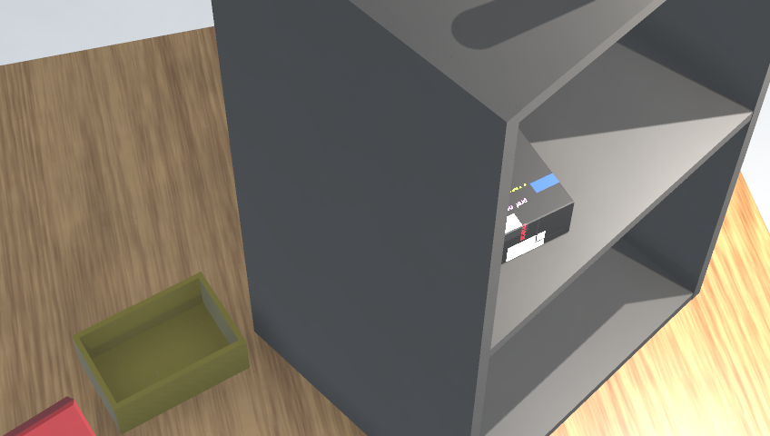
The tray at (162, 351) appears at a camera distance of 128.5 cm.
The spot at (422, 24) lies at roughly 82.0 cm from the camera.
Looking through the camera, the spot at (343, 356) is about 117.5 cm away.
